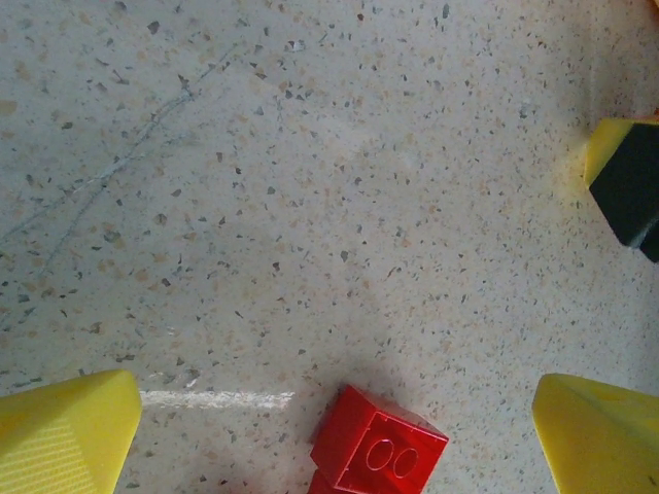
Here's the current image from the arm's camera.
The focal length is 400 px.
How much approach distance remains between the fingertips and the red lego near (374, 448)? Give it in cm. Leave out the unit.
3.7
Horizontal alignment with the red lego near (374, 448) requires moving which way, left or right?
right
